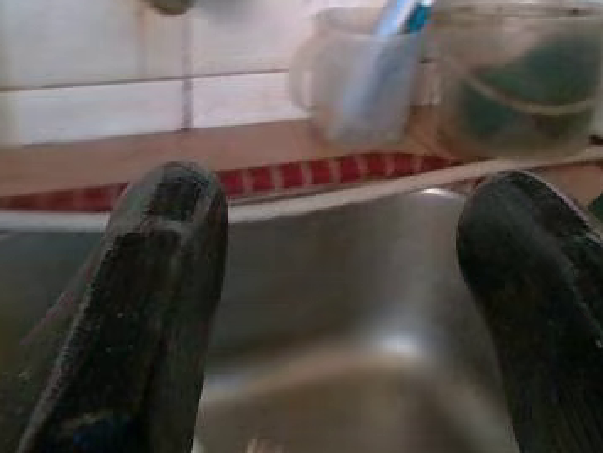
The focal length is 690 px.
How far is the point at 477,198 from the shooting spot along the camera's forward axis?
0.11 meters

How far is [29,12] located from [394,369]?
1.055ft

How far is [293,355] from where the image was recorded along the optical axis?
1.507ft

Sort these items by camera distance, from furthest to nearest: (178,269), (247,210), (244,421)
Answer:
(244,421) > (247,210) > (178,269)

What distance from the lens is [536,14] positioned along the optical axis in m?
0.46

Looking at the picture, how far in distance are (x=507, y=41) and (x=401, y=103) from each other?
3.03 inches

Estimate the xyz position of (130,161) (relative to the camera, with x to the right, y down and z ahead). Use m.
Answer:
(-0.104, -0.039, 0.410)

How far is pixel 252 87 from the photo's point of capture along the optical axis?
45.6 centimetres

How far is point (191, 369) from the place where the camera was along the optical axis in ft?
0.26

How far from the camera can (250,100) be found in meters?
0.46

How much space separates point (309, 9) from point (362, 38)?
6.0 cm

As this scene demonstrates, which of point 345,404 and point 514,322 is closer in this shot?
point 514,322

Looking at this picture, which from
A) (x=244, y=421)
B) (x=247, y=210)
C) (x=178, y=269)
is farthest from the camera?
(x=244, y=421)

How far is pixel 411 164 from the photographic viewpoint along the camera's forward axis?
0.44m

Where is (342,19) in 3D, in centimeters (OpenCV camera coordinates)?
(2.6, -13.3, 42.8)

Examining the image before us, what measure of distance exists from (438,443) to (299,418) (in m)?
0.09

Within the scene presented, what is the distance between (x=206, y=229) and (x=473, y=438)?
389 millimetres

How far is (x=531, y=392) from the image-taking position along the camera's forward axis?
8.3cm

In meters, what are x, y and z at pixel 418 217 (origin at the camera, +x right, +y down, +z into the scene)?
(0.073, -0.006, 0.431)

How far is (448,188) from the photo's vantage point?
0.43 meters

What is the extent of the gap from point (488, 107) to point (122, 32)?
0.23 meters

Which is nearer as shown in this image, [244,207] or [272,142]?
[244,207]

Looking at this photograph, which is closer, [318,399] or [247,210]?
[247,210]
